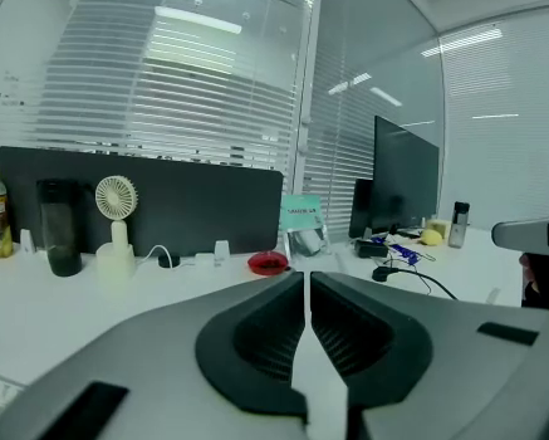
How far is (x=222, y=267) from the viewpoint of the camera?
1.594 ft

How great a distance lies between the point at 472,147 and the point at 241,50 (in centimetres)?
155.1

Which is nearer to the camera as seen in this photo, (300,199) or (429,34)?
(300,199)

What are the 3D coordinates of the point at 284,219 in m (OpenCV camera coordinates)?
(0.029, -0.001, 0.554)

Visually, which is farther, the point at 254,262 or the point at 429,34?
the point at 429,34

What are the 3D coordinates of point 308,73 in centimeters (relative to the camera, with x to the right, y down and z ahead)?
(9.9, -47.7, 49.7)

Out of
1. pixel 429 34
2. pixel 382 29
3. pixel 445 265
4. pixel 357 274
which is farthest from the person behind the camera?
pixel 429 34

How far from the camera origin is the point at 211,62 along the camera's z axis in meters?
0.426

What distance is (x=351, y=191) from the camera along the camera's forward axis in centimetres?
71.7

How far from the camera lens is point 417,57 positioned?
28.53 inches

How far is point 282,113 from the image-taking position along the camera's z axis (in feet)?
1.772

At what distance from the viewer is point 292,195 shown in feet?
1.894

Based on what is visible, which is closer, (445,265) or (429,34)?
(445,265)

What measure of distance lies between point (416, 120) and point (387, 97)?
324 mm

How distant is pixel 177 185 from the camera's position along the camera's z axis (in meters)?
0.424

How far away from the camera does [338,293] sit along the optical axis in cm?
8.3

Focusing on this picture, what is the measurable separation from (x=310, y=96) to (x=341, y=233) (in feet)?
1.749

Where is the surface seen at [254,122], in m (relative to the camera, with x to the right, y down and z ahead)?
(-0.067, -0.287, 0.518)

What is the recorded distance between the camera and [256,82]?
0.486 m

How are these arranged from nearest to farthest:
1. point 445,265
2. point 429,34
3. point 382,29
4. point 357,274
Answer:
point 357,274, point 445,265, point 382,29, point 429,34

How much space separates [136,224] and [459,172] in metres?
1.757

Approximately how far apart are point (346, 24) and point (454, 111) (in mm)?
1125

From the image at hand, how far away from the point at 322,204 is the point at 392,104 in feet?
2.149
